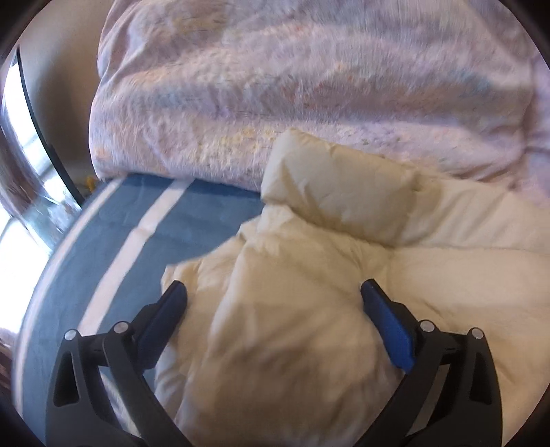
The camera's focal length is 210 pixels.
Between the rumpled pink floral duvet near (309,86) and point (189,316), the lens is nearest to point (189,316).
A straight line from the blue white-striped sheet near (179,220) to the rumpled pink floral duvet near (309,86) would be 7 inches long.
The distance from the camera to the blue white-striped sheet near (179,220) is 7 inches.
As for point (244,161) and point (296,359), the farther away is point (244,161).
